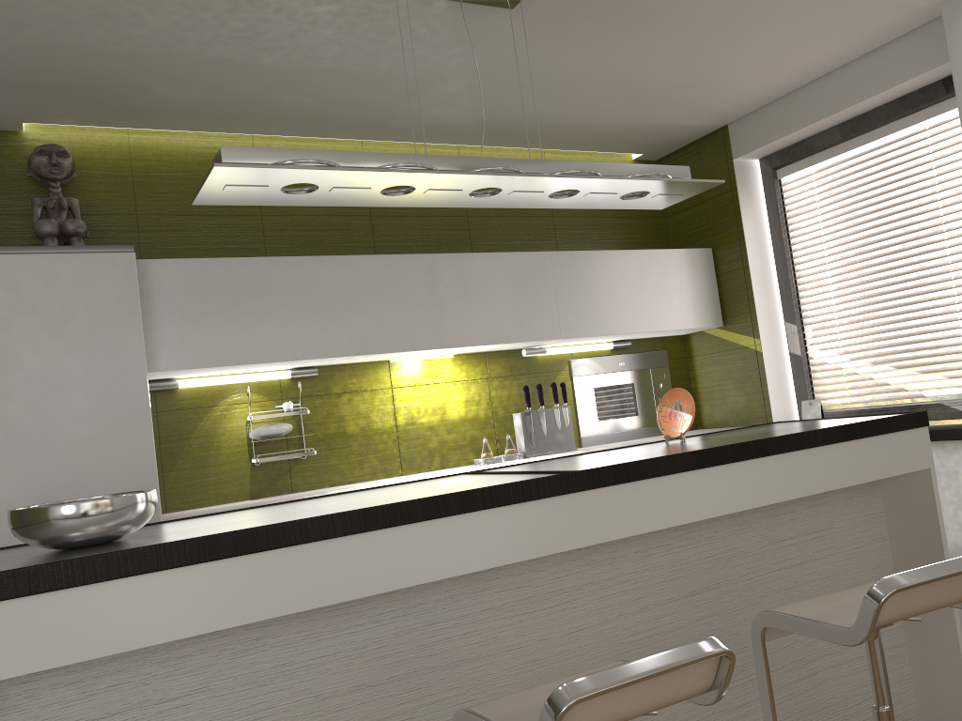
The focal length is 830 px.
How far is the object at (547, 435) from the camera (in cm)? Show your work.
Endpoints: (515, 435), (573, 427)
Real size ~ 29.2 cm
Size in the image = sqrt((573 - 515)**2 + (435 - 427)**2) = 59 px
Distance = focal length * real size / size in the image = 830 * 29.2 / 59 = 410.8 cm
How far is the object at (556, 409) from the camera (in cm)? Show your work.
Endpoints: (554, 381), (559, 429)
Real size ~ 24.0 cm
Size in the image = sqrt((559 - 554)**2 + (429 - 381)**2) = 48 px
Distance = focal length * real size / size in the image = 830 * 24.0 / 48 = 415.0 cm
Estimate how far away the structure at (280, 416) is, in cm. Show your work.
Endpoints: (249, 386), (260, 464)
Real size ~ 34.3 cm
Size in the image = sqrt((260 - 249)**2 + (464 - 386)**2) = 79 px
Distance = focal length * real size / size in the image = 830 * 34.3 / 79 = 360.4 cm
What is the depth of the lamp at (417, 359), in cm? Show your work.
Endpoints: (390, 360), (453, 356)
Real size ~ 30.6 cm
Size in the image = sqrt((453 - 390)**2 + (360 - 356)**2) = 63 px
Distance = focal length * real size / size in the image = 830 * 30.6 / 63 = 403.1 cm
